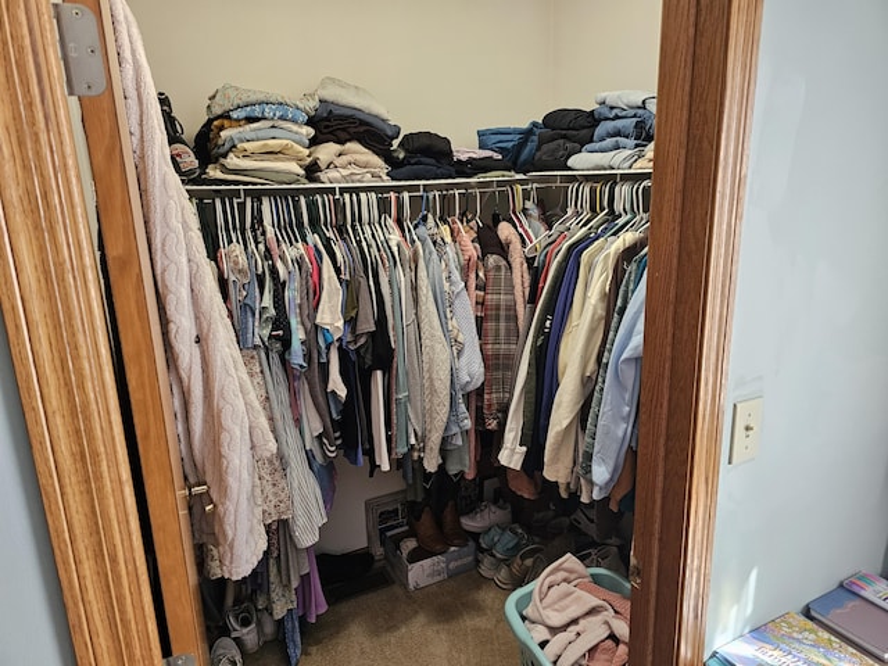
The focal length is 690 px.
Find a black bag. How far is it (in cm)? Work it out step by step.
Location: (178, 142)
Edge pixels: (160, 93), (190, 178)
Apparent size = sqrt((190 - 160)**2 + (178 - 93)**2) = 90 px
Actual size ~ 24.8 cm
Depth = focal length * actual size / apparent size = 690 * 24.8 / 90 = 190.1 cm
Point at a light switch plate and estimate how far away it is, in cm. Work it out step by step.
Location: (745, 430)
Edge pixels: (738, 464), (752, 398)
Apparent size = sqrt((752 - 738)**2 + (464 - 398)**2) = 67 px
Actual size ~ 11.6 cm
Depth = focal length * actual size / apparent size = 690 * 11.6 / 67 = 119.5 cm
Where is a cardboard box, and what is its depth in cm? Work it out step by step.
Location: (425, 565)
Edge pixels: (386, 559), (473, 566)
Apparent size = sqrt((473 - 386)**2 + (566 - 559)**2) = 87 px
Actual size ~ 31.5 cm
Depth = focal length * actual size / apparent size = 690 * 31.5 / 87 = 249.8 cm
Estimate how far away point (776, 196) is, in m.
1.14
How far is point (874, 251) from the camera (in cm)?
128.2
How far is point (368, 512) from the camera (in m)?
2.59
